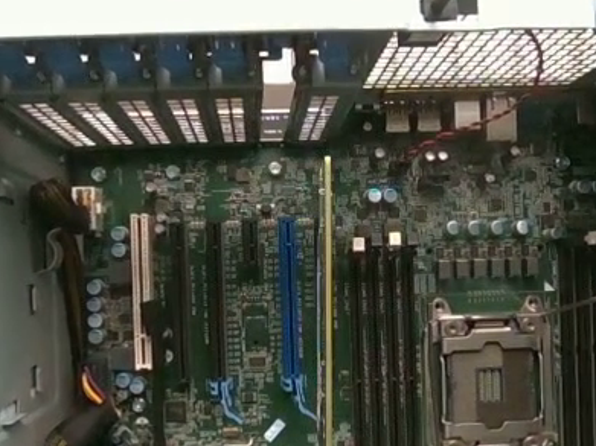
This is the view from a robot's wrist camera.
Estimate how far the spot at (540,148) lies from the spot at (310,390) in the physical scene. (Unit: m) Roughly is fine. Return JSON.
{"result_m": 0.20}
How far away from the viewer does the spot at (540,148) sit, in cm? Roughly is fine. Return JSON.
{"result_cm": 36}
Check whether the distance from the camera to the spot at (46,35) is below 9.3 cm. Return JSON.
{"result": false}
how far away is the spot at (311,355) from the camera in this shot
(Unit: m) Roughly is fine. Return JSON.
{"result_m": 0.34}
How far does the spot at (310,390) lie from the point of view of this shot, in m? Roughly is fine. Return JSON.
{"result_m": 0.34}
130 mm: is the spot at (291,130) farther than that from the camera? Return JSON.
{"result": true}
